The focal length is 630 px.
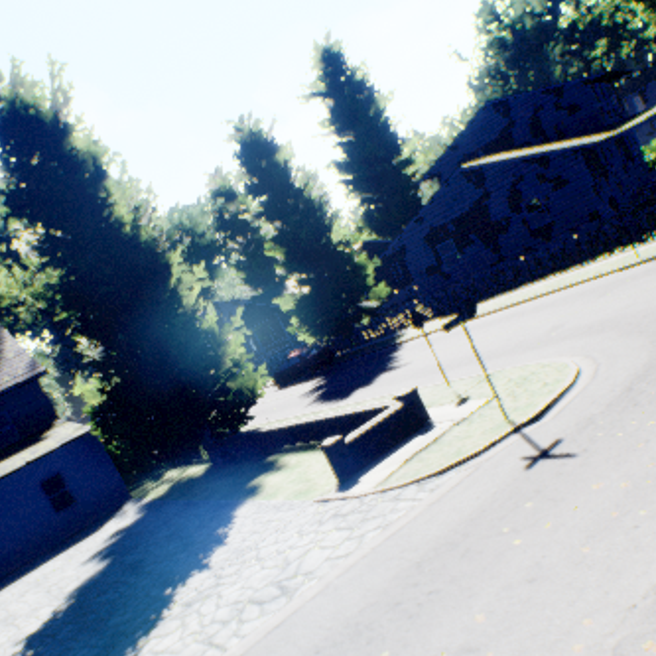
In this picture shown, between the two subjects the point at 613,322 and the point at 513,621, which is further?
the point at 613,322

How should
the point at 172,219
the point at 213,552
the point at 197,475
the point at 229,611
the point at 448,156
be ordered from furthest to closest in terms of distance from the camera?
the point at 172,219 > the point at 448,156 > the point at 197,475 > the point at 213,552 > the point at 229,611

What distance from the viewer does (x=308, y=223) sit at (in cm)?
4097

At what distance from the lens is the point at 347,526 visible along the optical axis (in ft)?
36.4

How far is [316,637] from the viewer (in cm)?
779

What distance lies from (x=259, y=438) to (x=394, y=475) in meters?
10.0

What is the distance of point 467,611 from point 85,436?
2156cm

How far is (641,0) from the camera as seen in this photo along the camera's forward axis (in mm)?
67100

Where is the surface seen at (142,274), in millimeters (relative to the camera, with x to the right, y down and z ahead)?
(-6556, -1787, 21839)

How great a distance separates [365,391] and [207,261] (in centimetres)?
4688

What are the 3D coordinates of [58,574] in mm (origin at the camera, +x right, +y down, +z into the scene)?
(-8492, 7733, 18021)

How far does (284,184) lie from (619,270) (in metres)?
22.0

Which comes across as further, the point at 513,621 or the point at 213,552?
the point at 213,552

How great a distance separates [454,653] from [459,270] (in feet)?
110

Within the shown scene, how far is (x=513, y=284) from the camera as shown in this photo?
31.5 meters

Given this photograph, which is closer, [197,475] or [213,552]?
[213,552]

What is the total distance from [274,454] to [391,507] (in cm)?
1002

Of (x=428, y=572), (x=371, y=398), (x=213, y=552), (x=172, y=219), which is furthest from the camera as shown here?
(x=172, y=219)

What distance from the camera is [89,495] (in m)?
24.6

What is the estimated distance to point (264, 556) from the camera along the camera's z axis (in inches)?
452

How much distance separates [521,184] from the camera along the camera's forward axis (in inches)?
1417

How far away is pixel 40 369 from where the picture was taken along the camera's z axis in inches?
1153

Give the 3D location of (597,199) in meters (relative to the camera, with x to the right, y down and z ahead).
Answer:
(13.31, -6.12, 35.44)
